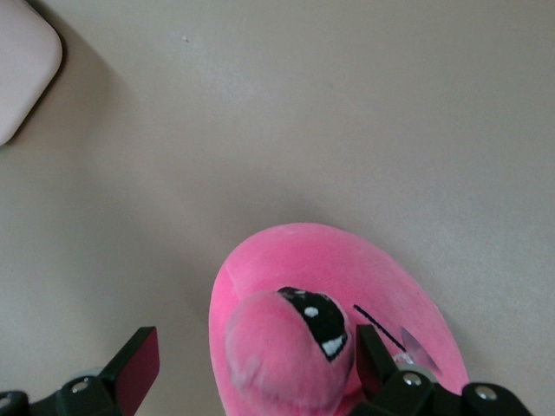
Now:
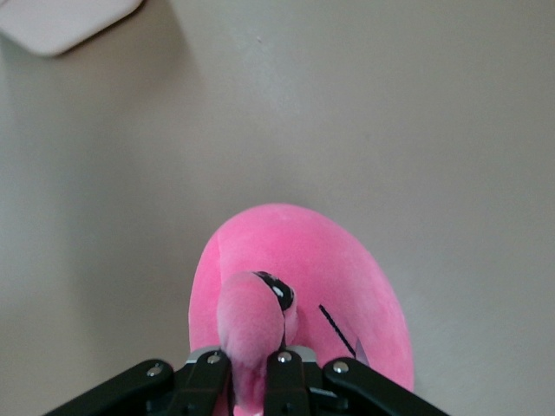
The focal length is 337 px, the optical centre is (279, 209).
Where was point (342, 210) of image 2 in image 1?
[336, 170]
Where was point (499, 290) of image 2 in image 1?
[536, 183]
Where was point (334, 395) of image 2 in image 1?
on the gripper
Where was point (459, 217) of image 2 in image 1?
[459, 125]
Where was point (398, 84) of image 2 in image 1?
[340, 19]
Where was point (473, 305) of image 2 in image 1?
[513, 211]
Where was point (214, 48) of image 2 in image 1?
[147, 67]
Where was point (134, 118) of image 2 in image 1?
[100, 169]
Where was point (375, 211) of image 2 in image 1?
[370, 157]
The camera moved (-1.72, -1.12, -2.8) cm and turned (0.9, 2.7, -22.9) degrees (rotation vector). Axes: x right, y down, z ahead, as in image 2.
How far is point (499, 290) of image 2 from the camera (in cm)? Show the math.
Match in image 1: (536, 183)
Lens distortion: small
Without the rotation = (536, 183) rotated by (-0.9, -2.7, 22.9) degrees = (502, 285)
Disparity in y = 285 - 290 = -5 px, too small to triangulate
Depth: about 28.8 cm
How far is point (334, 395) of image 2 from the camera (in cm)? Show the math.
Match in image 1: it moves with the camera, so can't triangulate
Depth: about 10.5 cm
